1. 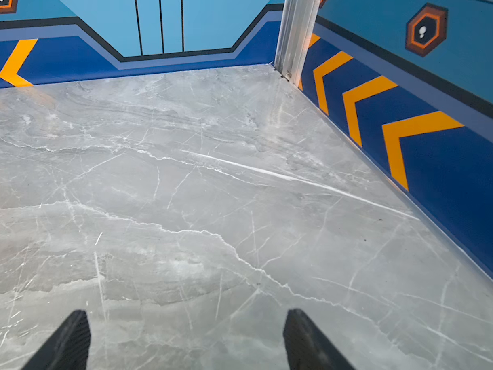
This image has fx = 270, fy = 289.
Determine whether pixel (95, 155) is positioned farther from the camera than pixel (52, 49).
nope

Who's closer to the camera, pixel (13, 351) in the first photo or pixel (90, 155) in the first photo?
pixel (13, 351) in the first photo

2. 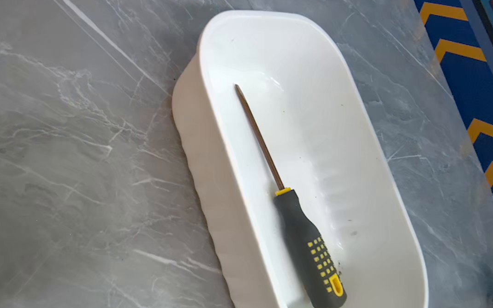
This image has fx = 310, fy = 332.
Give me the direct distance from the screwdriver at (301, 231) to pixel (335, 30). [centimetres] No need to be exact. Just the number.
30

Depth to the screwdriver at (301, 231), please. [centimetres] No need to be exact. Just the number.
26

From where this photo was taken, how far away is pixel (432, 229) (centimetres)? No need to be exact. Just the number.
46

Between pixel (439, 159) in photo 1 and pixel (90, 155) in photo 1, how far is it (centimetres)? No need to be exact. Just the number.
38

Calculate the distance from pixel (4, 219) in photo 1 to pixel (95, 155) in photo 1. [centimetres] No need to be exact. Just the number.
10

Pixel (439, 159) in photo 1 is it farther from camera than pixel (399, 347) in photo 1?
yep

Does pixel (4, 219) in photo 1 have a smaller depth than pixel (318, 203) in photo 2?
yep

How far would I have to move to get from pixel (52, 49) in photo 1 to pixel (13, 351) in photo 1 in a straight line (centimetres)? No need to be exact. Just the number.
41

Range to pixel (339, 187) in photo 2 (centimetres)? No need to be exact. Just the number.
32

